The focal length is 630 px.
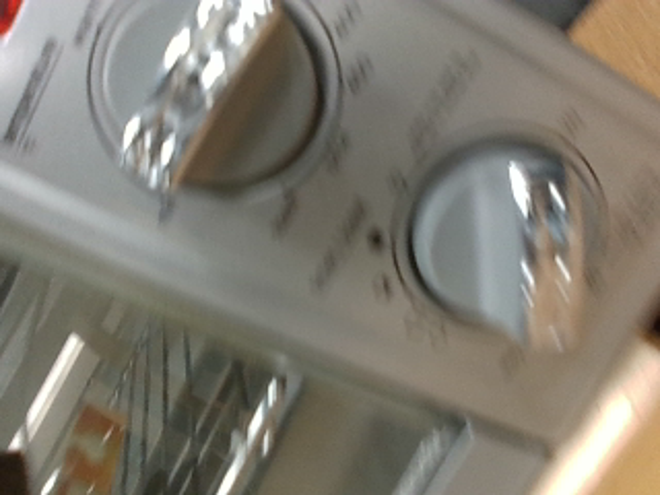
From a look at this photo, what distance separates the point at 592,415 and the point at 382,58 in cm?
9.3

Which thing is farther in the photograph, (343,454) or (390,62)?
(343,454)

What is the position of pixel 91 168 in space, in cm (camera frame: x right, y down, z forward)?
(-4.4, -1.4, 11.3)

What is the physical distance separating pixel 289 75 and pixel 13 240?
0.06m

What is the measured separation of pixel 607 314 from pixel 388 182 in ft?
0.19

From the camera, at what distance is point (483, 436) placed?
14.2cm

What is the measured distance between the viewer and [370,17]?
10.9 cm

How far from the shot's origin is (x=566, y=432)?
14.4 cm

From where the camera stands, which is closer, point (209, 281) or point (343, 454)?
point (209, 281)

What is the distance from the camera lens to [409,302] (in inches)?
4.97

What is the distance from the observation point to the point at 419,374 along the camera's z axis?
132 mm

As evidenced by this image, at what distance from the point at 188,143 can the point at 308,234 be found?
0.110ft

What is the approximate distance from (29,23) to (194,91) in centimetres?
3.7

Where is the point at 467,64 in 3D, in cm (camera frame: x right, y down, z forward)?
(2.3, -3.3, 11.4)

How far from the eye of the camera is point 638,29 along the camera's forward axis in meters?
0.30

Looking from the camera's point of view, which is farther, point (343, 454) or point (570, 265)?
point (343, 454)

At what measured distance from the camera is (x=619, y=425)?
0.14 m

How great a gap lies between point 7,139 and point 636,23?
11.38 inches

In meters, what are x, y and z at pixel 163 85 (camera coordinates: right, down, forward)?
(-0.027, -0.025, 0.097)

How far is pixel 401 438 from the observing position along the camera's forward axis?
14.2 cm

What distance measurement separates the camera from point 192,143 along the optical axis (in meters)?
0.09
